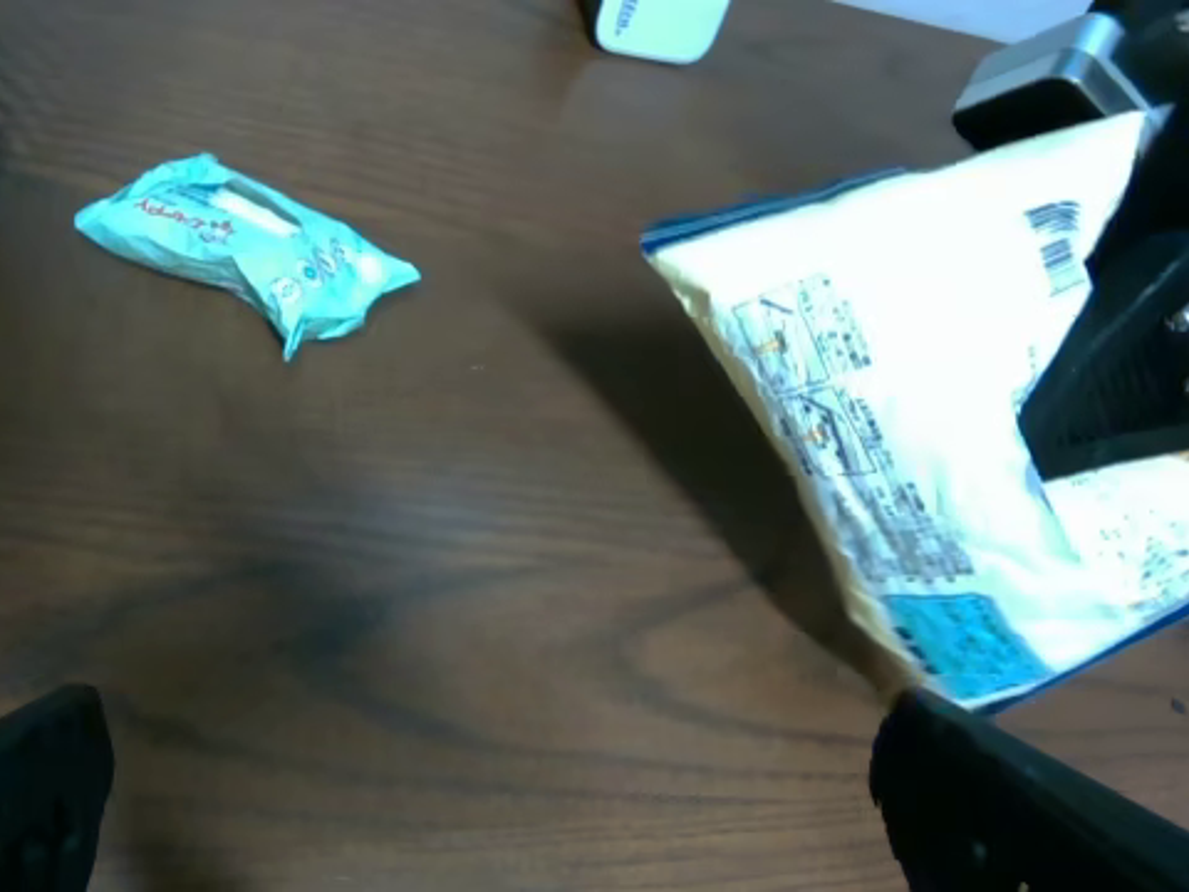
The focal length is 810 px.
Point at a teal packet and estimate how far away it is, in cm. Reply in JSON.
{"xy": [196, 221], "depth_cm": 33.4}
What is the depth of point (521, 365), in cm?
37.4
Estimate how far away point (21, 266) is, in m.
0.328
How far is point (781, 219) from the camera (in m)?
0.236
